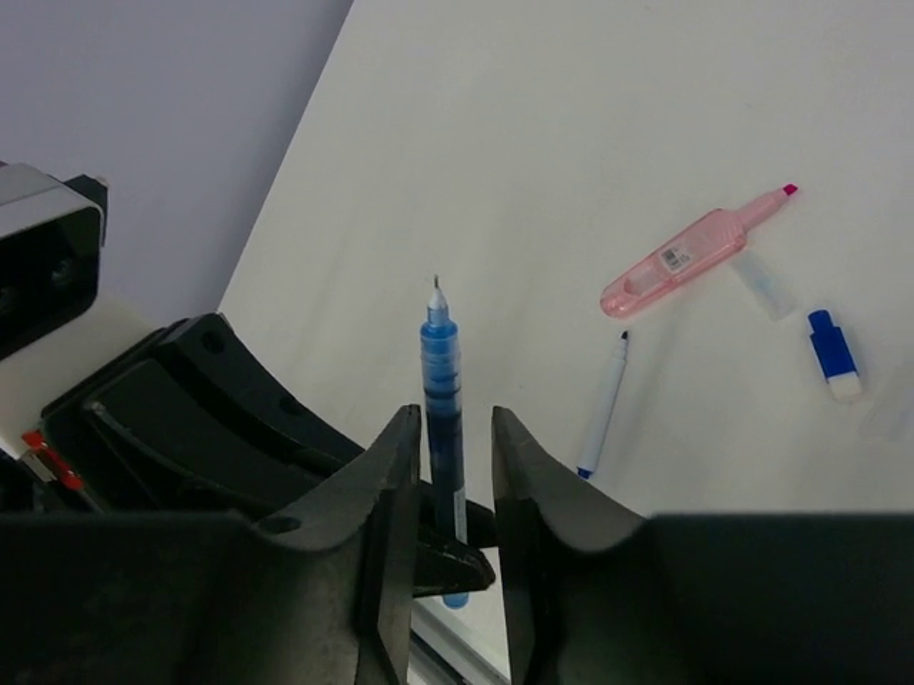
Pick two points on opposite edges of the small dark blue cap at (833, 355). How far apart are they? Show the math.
Physical span ~ 4.1 cm
Endpoints: (817, 311), (849, 395)
Apparent span = sqrt((849 - 817)**2 + (395 - 311)**2) = 90 px
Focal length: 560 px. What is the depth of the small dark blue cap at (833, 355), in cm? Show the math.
Distance from the camera = focal length * physical span / apparent span = 560 * 4.1 / 90 = 25.5 cm
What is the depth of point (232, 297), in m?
0.63
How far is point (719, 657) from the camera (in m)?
0.03
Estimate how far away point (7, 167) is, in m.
0.14
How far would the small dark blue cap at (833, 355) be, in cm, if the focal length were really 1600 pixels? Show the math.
Distance from the camera = focal length * physical span / apparent span = 1600 * 4.1 / 90 = 72.9 cm
